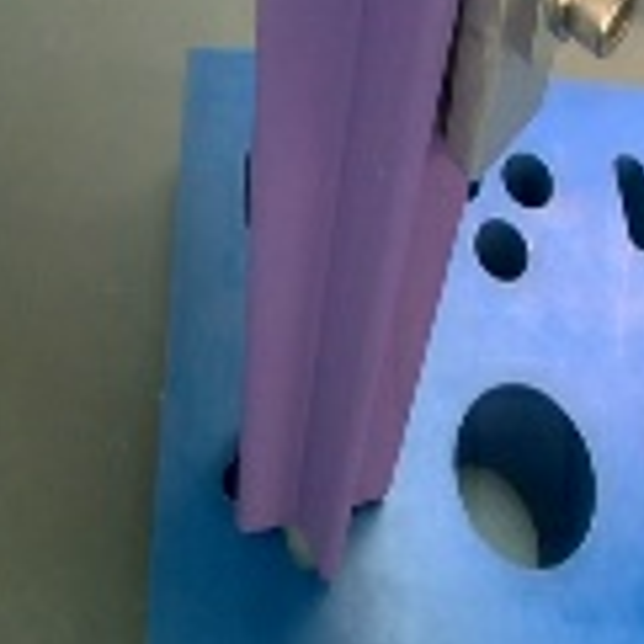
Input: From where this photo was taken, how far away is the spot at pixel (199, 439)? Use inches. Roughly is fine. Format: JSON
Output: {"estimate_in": 10}
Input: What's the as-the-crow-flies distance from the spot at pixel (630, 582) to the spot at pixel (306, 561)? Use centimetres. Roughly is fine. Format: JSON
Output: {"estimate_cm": 9}
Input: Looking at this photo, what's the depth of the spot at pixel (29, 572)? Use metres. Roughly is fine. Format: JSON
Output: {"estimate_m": 0.27}
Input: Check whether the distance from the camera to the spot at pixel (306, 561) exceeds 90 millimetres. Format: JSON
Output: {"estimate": true}
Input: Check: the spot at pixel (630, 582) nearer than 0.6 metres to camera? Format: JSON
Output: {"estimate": true}
